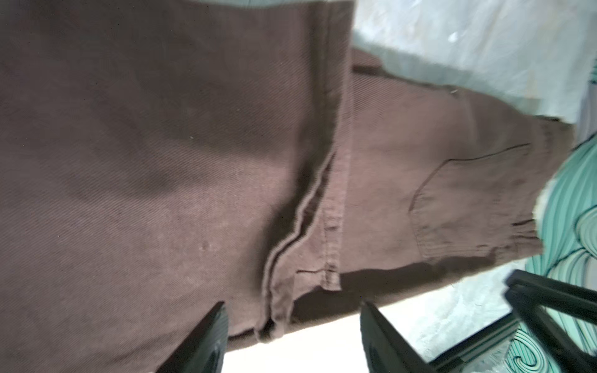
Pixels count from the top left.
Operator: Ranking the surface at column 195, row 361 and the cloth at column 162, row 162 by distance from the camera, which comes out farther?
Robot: The cloth at column 162, row 162 sits farther back.
